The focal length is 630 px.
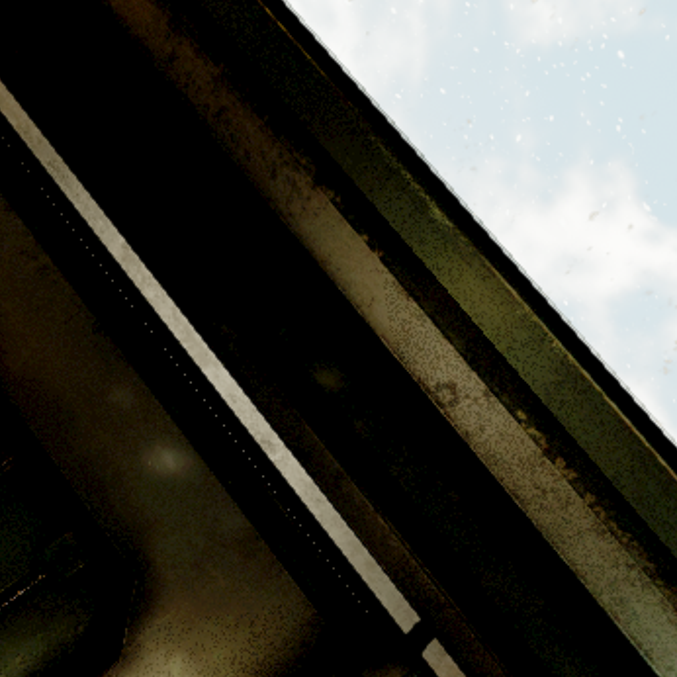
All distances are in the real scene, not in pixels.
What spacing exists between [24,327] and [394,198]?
801 millimetres

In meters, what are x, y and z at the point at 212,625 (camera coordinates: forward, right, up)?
(1.15, -0.25, -0.56)

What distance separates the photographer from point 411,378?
3.60 feet

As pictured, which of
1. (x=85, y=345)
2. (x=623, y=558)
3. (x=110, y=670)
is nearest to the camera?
(x=623, y=558)

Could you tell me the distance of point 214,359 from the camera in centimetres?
126

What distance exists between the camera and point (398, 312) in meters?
1.09

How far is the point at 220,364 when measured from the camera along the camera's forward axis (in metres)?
1.26

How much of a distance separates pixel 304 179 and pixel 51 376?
650 millimetres

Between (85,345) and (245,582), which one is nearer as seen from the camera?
(245,582)

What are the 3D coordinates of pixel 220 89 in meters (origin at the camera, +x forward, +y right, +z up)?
(1.16, -0.22, 0.44)

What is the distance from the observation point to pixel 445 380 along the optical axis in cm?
108

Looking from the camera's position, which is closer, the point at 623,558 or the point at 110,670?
the point at 623,558

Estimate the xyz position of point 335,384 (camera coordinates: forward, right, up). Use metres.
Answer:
(1.16, -0.01, -0.09)

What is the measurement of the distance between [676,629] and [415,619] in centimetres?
42

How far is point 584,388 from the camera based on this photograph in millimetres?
993

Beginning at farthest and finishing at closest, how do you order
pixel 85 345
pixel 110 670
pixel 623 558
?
pixel 85 345, pixel 110 670, pixel 623 558

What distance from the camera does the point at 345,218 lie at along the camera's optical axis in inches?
43.4

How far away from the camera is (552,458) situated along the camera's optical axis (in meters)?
1.03

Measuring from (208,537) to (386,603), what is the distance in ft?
1.23

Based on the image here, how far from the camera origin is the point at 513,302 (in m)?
1.01

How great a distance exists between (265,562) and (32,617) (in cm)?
47

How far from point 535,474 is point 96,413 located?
841mm
